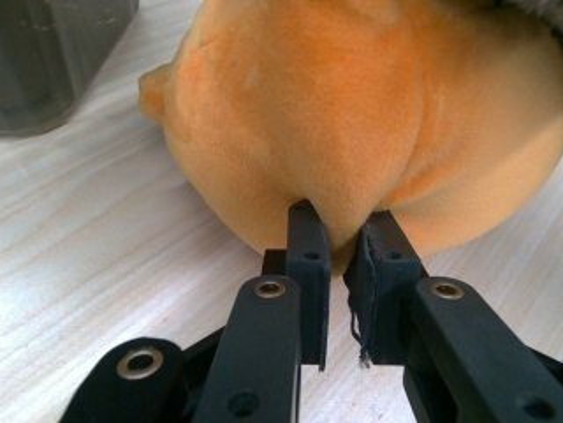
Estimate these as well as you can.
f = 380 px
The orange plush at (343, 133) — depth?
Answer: The orange plush at (343, 133) sits about 0.091 m away.
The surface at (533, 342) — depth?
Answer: The surface at (533, 342) sits about 0.167 m away.
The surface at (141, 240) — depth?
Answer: The surface at (141, 240) sits about 0.155 m away.
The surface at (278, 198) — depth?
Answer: The surface at (278, 198) sits about 0.100 m away.
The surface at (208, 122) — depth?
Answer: The surface at (208, 122) sits about 0.097 m away.
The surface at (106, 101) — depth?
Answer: The surface at (106, 101) sits about 0.187 m away.
